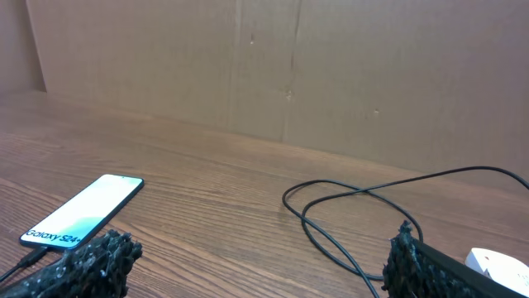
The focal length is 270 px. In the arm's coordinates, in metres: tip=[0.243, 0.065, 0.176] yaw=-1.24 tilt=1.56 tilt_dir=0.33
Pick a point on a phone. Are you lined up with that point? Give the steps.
Phone: at (67, 228)
Spot straight below the gripper: below the picture
Error right in the picture: about -0.231 m
Error up in the picture: about 0.187 m
Picture right, in the arm's axes = (cos(yaw), sin(yaw)) = (cos(-1.24), sin(-1.24)) = (0.325, -0.946)
Picture up, in the arm's axes = (-sin(yaw), cos(yaw)) = (0.946, 0.325)
Move = error right * picture right + error up * picture up = -0.231 * (0.325, -0.946) + 0.187 * (0.946, 0.325) = (0.102, 0.279) m
New position = tip + move = (0.243, 0.065) + (0.102, 0.279) = (0.345, 0.344) m
Distance to move = sqrt(0.102^2 + 0.279^2) = 0.297 m
Lined up (within 0.02 m)? 0.297 >= 0.02, so no
